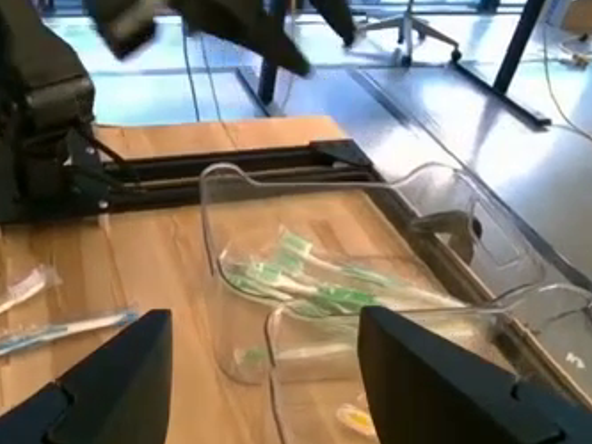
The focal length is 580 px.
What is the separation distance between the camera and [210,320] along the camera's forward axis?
0.49 meters

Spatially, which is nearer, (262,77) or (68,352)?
(68,352)

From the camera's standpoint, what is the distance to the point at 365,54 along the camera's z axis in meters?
3.46

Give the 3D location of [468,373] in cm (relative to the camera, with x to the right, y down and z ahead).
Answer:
(2.2, 2.0, 7.9)

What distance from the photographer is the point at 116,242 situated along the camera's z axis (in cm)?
55.3

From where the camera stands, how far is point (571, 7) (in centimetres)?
400.6

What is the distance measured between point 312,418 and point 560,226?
208.0 cm

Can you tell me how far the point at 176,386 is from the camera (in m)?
0.43

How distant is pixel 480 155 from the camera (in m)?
2.65

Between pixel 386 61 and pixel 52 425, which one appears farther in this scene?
pixel 386 61

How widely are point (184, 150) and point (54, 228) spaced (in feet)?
0.66

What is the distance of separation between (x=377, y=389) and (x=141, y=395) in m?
0.04

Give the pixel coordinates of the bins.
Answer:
[262,425]

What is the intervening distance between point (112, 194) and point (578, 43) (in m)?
4.18

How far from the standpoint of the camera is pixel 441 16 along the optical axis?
4.03 metres

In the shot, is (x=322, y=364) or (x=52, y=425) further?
(x=322, y=364)

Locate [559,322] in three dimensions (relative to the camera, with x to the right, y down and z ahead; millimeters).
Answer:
(209, 81, 491)

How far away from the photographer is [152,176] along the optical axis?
633mm
